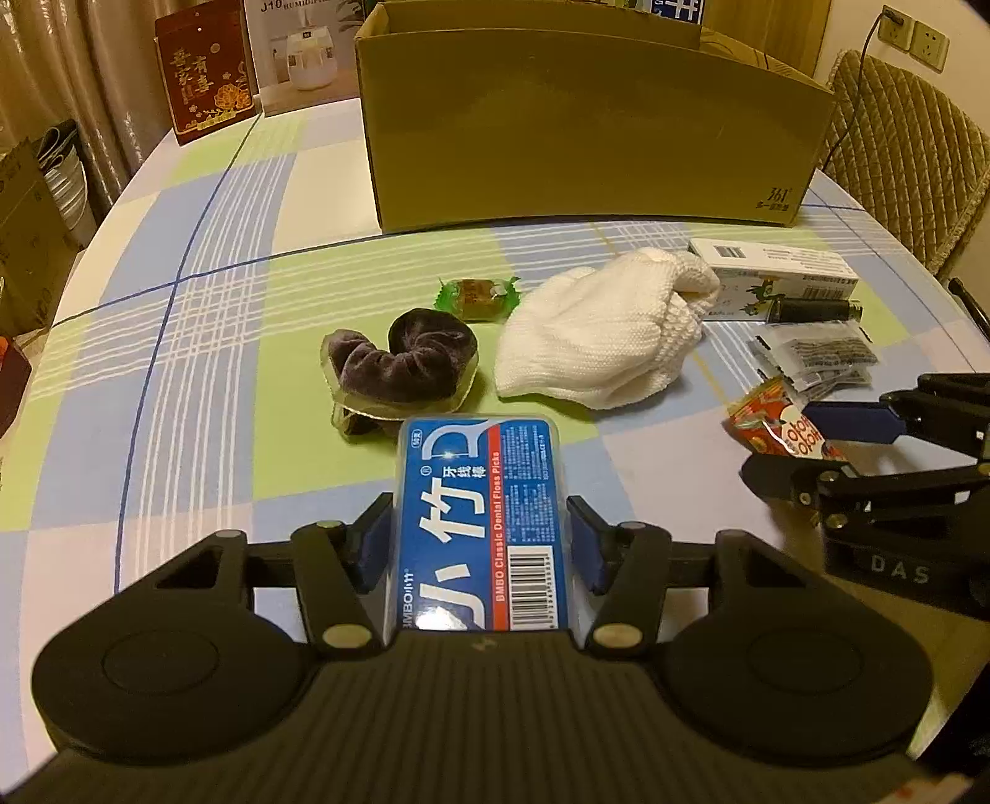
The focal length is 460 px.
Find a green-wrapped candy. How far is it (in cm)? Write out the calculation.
Pixel: (476, 298)
Opposite edges: (476, 279), (477, 323)
Size in pixels = sqrt((477 - 476)^2 + (323 - 279)^2) = 44 px
Real size: about 2.3 cm
Depth = focal length * real size / size in pixels = 460 * 2.3 / 44 = 24.0 cm
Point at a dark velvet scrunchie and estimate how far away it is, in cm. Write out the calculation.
Pixel: (402, 368)
Opposite edges: (328, 386), (478, 349)
Size in pixels = sqrt((478 - 328)^2 + (386 - 349)^2) = 154 px
Real size: about 5.9 cm
Depth = focal length * real size / size in pixels = 460 * 5.9 / 154 = 17.6 cm
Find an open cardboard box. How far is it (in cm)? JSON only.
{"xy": [588, 142], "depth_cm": 24.4}
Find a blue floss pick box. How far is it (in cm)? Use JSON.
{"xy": [482, 519], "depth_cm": 13.0}
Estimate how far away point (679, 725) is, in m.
0.041
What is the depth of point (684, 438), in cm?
18.9
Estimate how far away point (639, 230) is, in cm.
29.2
